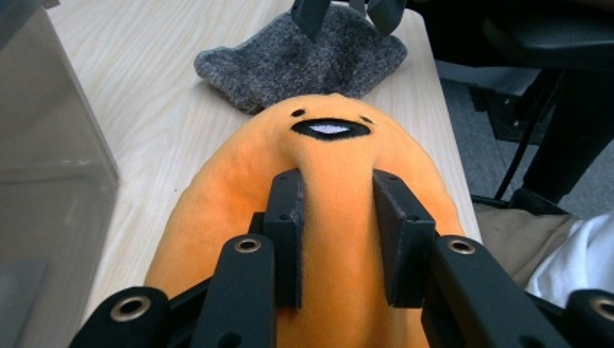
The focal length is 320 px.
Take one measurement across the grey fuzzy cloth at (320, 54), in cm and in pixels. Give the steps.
Physical span: about 19.0 cm
Edge pixels: (199, 73), (402, 42)
Apparent span = sqrt((402 - 199)^2 + (73 - 42)^2) = 205 px
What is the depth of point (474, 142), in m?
1.22
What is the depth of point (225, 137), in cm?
24.8
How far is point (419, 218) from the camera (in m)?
0.07
